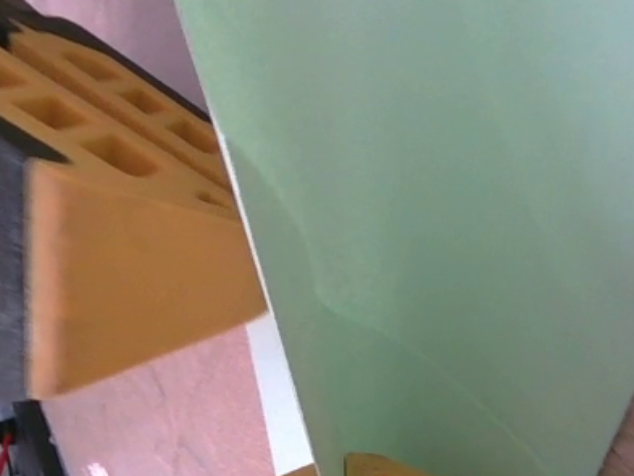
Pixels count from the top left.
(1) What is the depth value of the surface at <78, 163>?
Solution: 86 millimetres
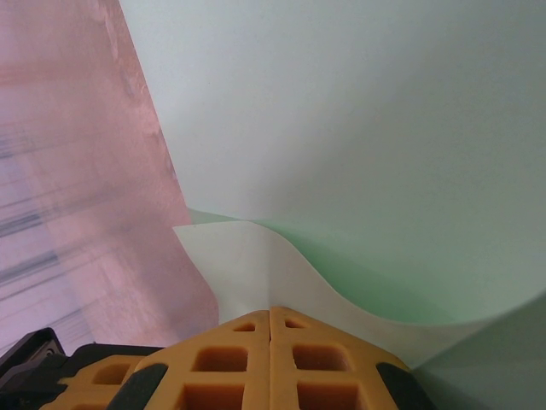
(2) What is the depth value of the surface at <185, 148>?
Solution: 97 millimetres
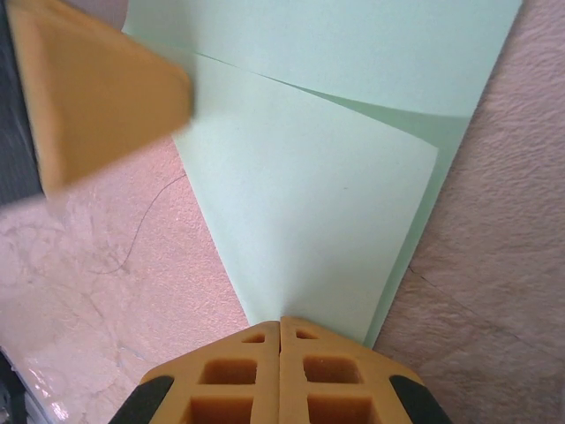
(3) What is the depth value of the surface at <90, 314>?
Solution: 168 millimetres
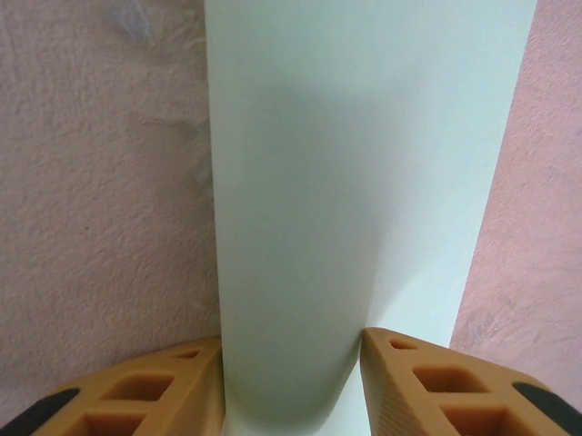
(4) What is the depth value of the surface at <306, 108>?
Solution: 71 millimetres
